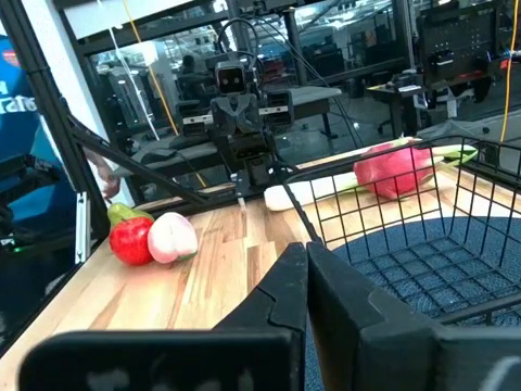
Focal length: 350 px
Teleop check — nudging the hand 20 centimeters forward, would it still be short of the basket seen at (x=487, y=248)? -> Yes.
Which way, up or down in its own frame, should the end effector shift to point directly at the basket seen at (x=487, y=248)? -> Down.
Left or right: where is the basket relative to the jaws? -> Right.
